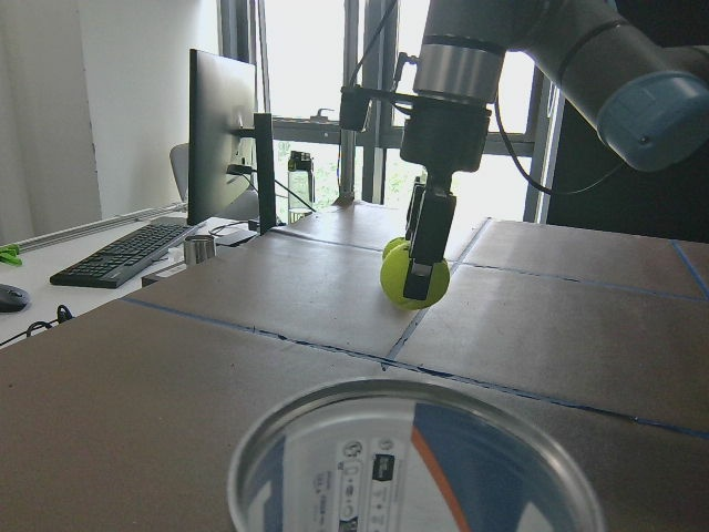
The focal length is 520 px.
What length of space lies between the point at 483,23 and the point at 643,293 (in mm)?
602

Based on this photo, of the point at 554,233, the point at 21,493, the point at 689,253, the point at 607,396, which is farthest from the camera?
the point at 554,233

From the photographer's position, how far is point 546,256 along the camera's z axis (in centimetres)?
99.1

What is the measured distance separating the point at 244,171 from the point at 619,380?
0.94 m

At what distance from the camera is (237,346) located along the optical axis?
0.61 meters

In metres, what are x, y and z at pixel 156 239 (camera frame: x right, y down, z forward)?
(-0.489, -0.072, 1.272)

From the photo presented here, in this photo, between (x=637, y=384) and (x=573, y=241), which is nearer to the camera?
(x=637, y=384)

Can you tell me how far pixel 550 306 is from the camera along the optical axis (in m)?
0.76

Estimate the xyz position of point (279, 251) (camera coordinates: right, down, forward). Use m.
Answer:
(-0.142, -0.034, 0.972)

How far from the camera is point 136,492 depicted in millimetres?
382

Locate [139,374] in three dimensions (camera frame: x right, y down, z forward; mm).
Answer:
(-226, 110, 540)

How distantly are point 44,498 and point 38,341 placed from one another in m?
0.28

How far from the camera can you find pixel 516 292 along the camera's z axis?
31.65 inches

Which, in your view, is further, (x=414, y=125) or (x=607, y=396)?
(x=607, y=396)

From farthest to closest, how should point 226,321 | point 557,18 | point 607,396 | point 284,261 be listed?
point 284,261 → point 226,321 → point 607,396 → point 557,18

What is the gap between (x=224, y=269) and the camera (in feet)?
2.82

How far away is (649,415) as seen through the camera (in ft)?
1.64

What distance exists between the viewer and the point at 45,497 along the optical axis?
37.4cm

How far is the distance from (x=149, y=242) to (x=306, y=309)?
712mm

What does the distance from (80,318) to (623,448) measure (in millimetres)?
630

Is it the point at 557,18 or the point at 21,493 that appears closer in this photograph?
the point at 21,493

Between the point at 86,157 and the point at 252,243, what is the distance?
4.987ft

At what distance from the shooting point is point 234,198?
1218mm
